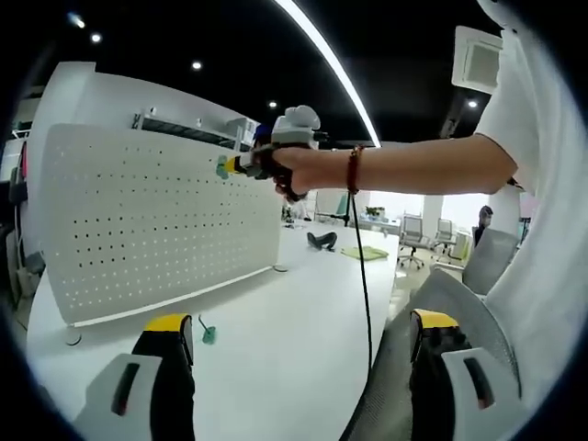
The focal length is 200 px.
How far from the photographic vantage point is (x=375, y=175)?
20.5 centimetres

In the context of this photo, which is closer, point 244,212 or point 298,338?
point 298,338

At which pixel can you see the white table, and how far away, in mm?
[294, 312], 423 mm

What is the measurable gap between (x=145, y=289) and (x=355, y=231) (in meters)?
1.745

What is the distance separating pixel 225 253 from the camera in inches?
19.71

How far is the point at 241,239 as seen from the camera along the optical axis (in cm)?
54.4

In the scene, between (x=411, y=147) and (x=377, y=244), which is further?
(x=377, y=244)

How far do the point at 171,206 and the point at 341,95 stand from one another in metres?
3.470

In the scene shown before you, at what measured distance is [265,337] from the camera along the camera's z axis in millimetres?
322

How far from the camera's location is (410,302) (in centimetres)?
33.8

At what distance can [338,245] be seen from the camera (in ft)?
3.847

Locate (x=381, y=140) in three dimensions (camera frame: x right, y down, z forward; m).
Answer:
(2.157, -2.191, 4.353)

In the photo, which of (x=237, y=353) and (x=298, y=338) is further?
(x=298, y=338)

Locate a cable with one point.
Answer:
(364, 277)

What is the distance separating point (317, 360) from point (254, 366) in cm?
10.6

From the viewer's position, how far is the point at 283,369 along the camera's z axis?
24.5 centimetres

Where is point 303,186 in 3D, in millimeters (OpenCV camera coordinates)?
(8, -54, 272)

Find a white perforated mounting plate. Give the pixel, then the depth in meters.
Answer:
(157,221), 0.320 meters

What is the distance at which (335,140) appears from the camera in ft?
16.465

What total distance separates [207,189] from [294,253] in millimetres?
584
